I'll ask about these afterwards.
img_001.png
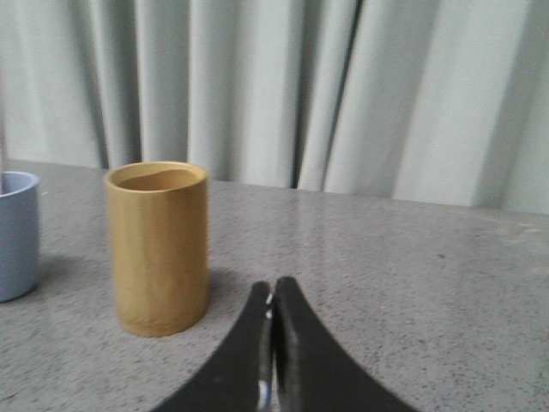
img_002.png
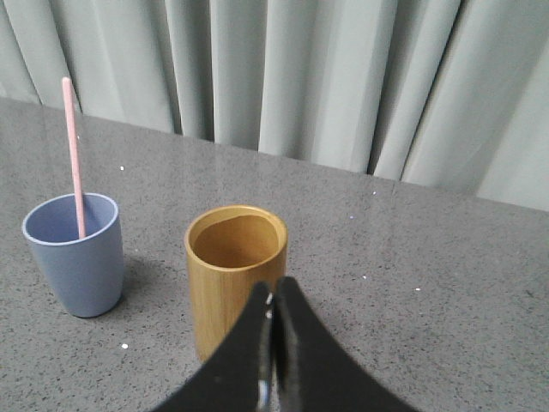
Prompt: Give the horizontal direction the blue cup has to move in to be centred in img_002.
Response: right

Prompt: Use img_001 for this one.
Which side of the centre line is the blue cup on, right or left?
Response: left

